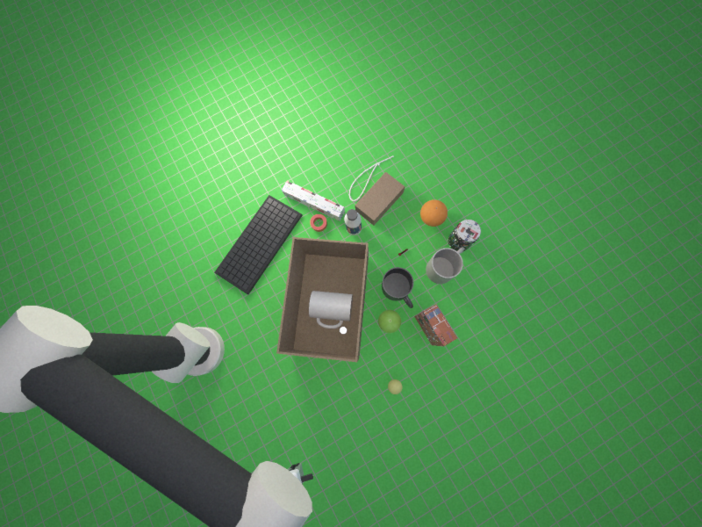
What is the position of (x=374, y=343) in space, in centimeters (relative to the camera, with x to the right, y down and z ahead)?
(6.8, 23.5, 100.2)

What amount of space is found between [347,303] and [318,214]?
0.308 metres

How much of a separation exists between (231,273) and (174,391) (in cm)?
37.7

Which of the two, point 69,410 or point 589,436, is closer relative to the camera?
point 69,410

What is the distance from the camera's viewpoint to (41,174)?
1185 mm

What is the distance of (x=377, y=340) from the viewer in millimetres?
1003

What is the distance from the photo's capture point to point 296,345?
39.76 inches

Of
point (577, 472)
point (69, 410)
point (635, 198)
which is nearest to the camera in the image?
point (69, 410)

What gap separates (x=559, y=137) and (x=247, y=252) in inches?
41.92

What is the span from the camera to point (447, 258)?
1032 millimetres

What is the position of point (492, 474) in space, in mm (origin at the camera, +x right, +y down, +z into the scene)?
(377, 562, 912)

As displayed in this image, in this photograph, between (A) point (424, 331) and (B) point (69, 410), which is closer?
(B) point (69, 410)

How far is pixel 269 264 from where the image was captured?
1071 millimetres

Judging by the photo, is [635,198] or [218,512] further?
[635,198]

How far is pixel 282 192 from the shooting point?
112.1 cm

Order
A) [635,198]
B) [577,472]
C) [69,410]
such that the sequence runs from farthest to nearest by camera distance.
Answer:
[635,198] → [577,472] → [69,410]

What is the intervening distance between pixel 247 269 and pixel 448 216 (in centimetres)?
64.9

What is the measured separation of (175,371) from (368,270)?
0.582 m

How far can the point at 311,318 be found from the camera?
3.361ft

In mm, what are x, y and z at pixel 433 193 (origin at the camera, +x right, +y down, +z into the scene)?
(262, -222, 1092)

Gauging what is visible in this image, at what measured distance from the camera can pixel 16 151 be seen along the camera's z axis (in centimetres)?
121.0

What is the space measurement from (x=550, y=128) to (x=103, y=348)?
1341 millimetres

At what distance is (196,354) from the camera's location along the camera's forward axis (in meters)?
0.878
